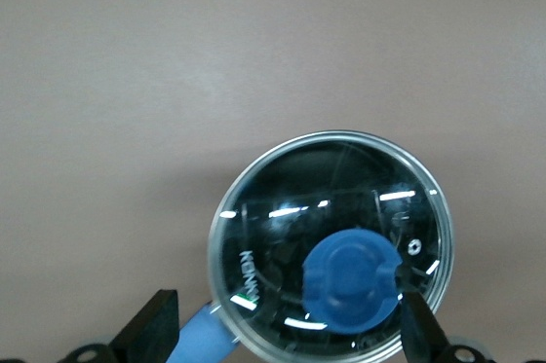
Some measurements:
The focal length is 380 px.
Q1. Moving the center of a region of interest from the knob over to the blue handle, is the horizontal move to the right or left?
Options: left | right
A1. left

Q2. To slide the blue handle away from the knob, which way should I push it, left or right, from the camera's view?
Options: right | left
A2. left

